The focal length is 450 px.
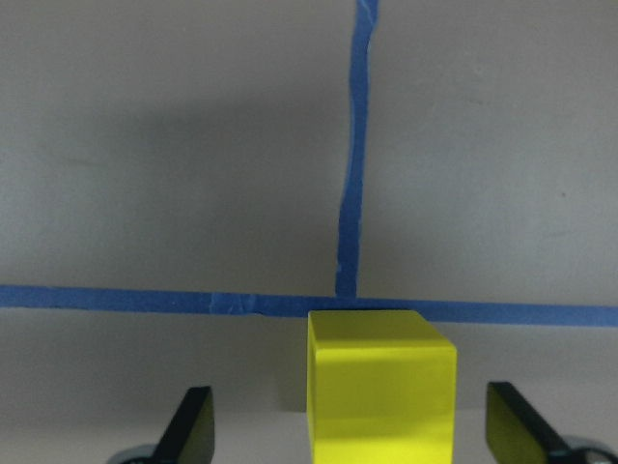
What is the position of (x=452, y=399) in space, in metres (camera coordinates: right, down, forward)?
(0.050, 0.060, 0.160)

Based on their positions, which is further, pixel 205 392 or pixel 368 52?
pixel 368 52

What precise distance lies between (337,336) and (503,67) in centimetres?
14.2

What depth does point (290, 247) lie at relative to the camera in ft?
0.67

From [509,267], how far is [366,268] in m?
0.07

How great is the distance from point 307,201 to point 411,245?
0.05 m

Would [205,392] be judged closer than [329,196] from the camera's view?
Yes

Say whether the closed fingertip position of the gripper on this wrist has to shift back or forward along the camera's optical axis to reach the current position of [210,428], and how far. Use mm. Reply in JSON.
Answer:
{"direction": "back", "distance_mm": 19}

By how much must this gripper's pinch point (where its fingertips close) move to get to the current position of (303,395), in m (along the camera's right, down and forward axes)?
(-0.016, 0.019, 0.050)

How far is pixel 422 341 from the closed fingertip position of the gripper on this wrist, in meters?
0.03

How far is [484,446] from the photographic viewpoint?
219 millimetres

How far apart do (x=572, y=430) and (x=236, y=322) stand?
0.571 feet

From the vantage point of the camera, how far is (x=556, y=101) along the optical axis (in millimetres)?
205

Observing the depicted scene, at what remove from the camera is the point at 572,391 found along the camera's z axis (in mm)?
218

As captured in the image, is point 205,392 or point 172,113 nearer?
point 205,392

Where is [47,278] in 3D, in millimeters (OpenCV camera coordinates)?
(-118, 21, 199)

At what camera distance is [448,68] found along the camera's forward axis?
20.1 centimetres

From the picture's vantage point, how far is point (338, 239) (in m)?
0.20

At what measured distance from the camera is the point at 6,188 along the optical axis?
0.20m

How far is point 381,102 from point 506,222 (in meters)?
0.08

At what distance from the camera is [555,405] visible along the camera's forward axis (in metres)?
0.22

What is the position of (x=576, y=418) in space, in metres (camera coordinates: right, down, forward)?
(0.130, 0.092, 0.220)

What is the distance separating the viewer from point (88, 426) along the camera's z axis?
0.21 meters

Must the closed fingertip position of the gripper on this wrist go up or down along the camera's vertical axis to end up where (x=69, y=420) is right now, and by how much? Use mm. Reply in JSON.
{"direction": "down", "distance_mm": 28}

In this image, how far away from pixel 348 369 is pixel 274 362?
0.06m
